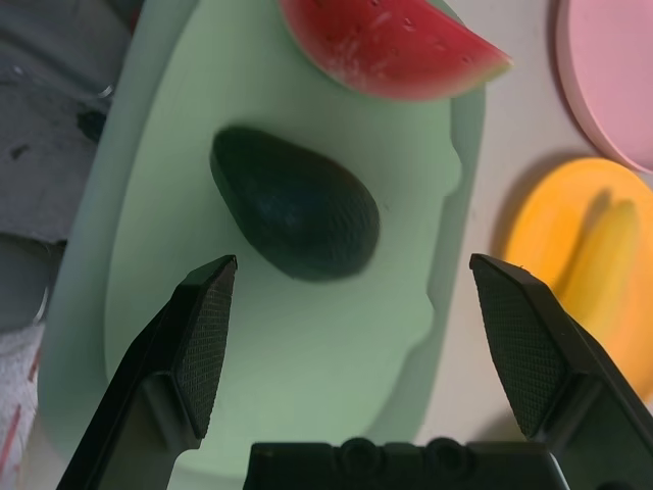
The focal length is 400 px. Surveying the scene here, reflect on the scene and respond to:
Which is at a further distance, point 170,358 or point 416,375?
point 416,375

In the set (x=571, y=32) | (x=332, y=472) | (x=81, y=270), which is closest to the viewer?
(x=332, y=472)

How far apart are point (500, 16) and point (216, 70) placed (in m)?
0.180

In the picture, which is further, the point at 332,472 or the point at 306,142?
the point at 306,142

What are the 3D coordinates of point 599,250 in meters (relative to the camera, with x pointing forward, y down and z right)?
(0.265, 0.004, 0.186)

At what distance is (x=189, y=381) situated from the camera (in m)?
0.084

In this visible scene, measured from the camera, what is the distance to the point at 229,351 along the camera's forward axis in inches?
7.79

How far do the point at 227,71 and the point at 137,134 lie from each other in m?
0.053

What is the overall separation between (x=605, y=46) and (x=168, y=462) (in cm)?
34.8

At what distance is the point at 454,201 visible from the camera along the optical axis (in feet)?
0.775

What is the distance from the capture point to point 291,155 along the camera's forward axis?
20.0 cm

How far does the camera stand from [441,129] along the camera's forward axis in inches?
9.21

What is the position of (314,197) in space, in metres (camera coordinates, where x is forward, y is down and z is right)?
(0.194, -0.023, -0.003)

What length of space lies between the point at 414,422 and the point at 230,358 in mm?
113

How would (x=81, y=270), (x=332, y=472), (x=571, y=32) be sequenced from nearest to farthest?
1. (x=332, y=472)
2. (x=81, y=270)
3. (x=571, y=32)

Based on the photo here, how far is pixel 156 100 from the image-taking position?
188 millimetres

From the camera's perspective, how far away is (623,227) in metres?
0.270

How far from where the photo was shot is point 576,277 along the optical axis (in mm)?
263

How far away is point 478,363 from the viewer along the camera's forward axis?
0.244 meters

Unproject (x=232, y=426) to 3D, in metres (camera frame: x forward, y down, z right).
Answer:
(0.199, 0.090, -0.044)

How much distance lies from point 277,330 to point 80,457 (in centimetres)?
14.3

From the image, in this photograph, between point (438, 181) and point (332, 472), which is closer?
point (332, 472)
